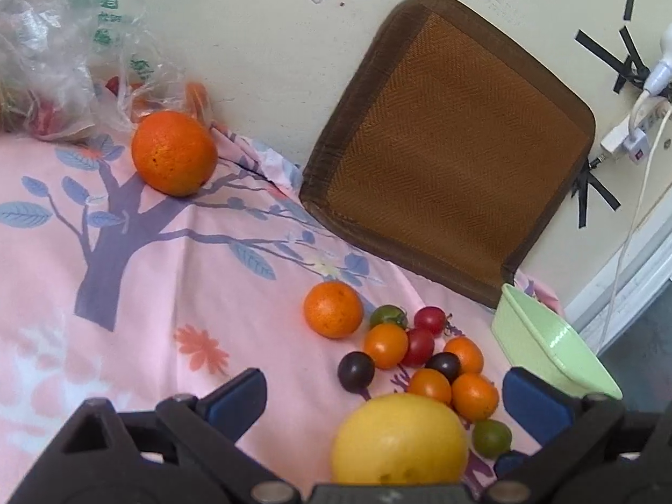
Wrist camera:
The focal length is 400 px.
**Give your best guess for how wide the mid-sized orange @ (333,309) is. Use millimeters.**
43 millimetres.

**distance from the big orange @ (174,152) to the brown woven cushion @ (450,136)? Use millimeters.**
353 millimetres.

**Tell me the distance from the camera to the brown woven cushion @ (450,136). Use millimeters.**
498 millimetres.

